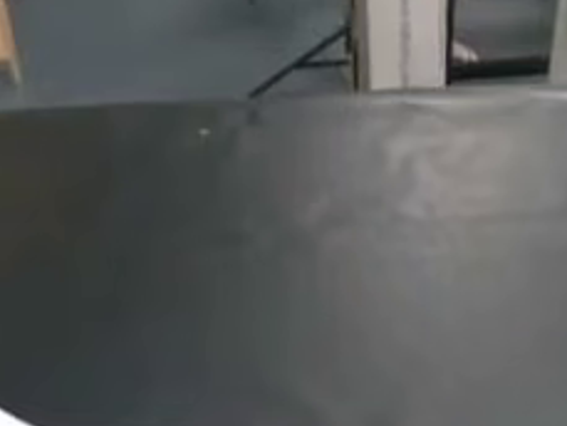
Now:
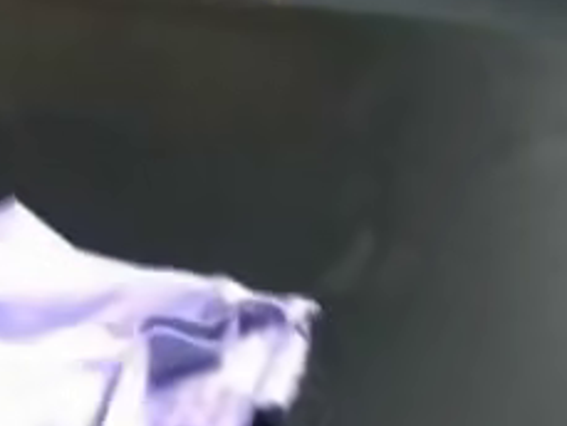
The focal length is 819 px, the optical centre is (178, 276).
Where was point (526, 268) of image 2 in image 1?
[111, 284]
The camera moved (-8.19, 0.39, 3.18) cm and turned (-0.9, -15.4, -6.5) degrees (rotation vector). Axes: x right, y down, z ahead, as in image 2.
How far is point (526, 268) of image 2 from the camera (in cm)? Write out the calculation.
Match in image 1: (111, 284)
Lens distortion: small
With the camera's turn undone = (111, 284) rotated by (0.9, 15.4, 6.5) degrees = (333, 276)
Disparity in x = 333 - 526 = -193 px
Pixels from centre = 333 - 178 = 155 px
Depth = (focal length * move right - pixels from centre * move ahead) / disparity = (819 * (-8.19) - 155 * 3.18) / (-193) = (-6707.61 - 492.9) / (-193) = -7200.51 / (-193) = 37.3 cm
